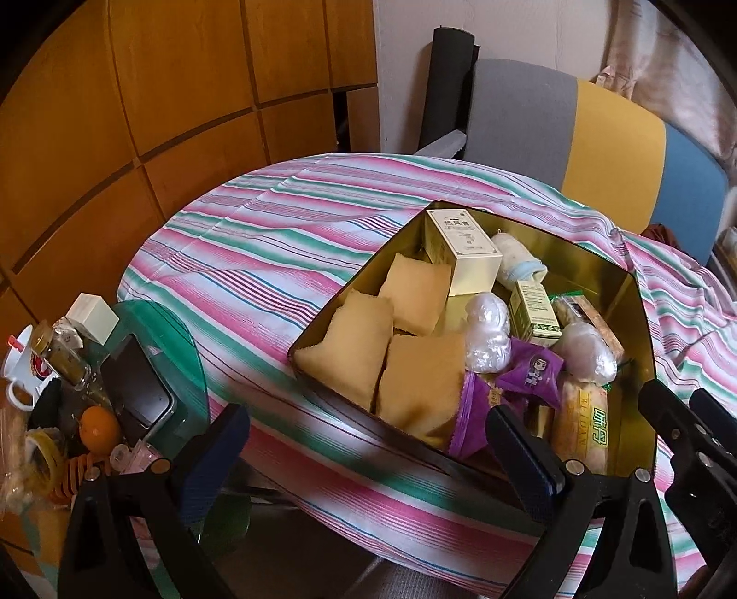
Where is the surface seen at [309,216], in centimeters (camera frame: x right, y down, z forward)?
(-8.6, -16.1, 40.4)

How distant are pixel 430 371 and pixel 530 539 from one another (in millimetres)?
147

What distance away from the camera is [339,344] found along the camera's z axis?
0.18 m

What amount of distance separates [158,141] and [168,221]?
0.20 meters

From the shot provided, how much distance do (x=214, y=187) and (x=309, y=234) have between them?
1.570 feet

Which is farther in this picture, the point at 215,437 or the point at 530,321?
the point at 530,321

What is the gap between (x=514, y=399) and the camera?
176 millimetres

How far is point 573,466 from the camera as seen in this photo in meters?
0.06

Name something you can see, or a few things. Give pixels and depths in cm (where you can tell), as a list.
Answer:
- cream box (461, 249): 24.7 cm
- rolled white sock (516, 258): 25.4 cm
- purple snack pouch (535, 373): 17.1 cm
- mug (19, 369)

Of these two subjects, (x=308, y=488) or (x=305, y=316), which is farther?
(x=305, y=316)

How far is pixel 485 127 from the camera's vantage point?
74.8 centimetres

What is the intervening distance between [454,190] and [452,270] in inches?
10.58

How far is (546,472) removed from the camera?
61mm

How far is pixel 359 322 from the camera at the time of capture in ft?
0.63

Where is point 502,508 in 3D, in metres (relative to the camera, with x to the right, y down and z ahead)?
(0.092, 0.126, 0.145)

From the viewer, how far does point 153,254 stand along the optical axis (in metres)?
0.39

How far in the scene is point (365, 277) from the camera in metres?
0.24

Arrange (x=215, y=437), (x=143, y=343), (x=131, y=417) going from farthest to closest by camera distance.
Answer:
1. (x=143, y=343)
2. (x=131, y=417)
3. (x=215, y=437)
